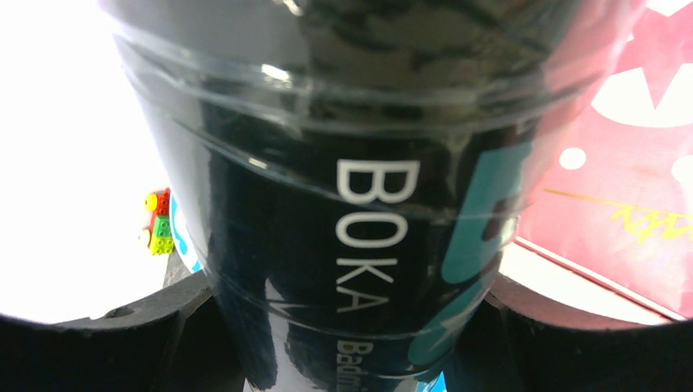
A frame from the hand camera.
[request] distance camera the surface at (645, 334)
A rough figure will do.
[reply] 4 cm or so.
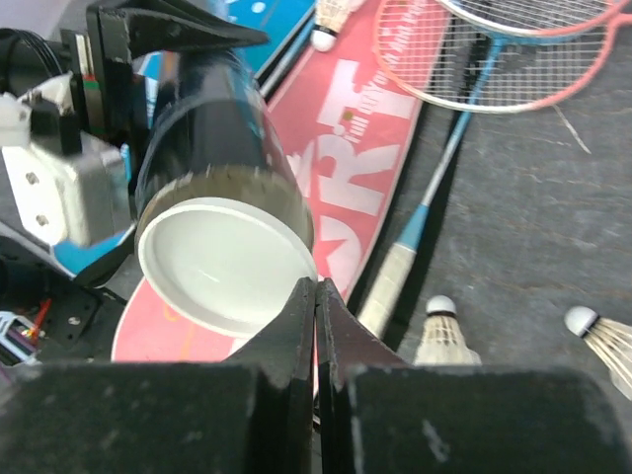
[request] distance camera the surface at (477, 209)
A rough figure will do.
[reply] 44 cm or so.
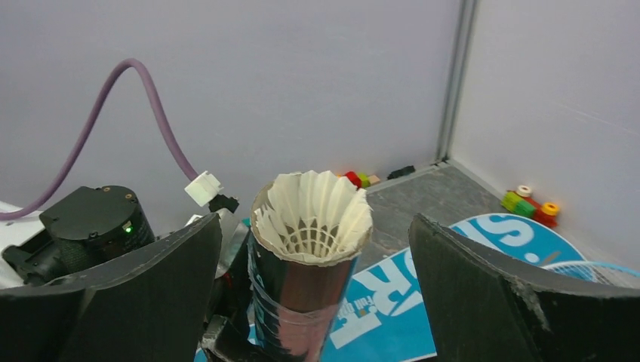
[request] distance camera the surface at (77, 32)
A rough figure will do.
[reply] 48 cm or so.
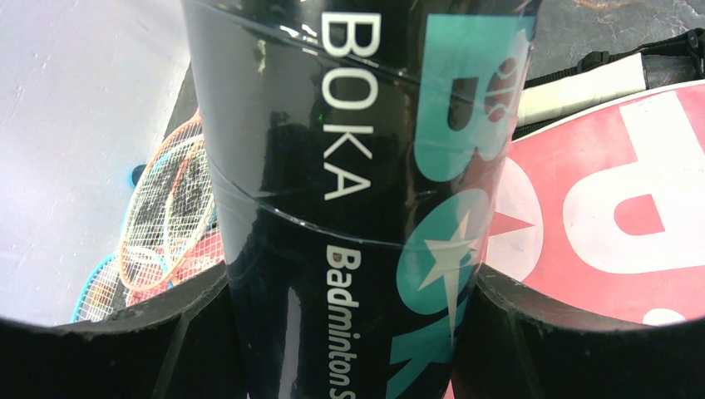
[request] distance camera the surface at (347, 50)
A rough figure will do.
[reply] 5 cm or so.
